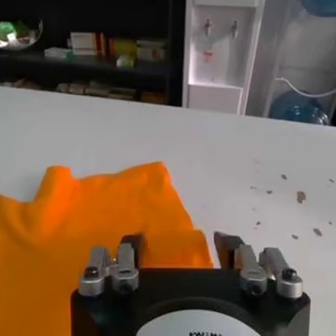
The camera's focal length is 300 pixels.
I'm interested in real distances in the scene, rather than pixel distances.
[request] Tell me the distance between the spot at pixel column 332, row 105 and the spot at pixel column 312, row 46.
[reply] 33 centimetres
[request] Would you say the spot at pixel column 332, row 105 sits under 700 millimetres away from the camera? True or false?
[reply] false
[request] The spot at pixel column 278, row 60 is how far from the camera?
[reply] 152 centimetres
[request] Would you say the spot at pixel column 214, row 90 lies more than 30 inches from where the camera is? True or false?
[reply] true
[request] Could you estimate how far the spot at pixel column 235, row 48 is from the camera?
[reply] 124 centimetres
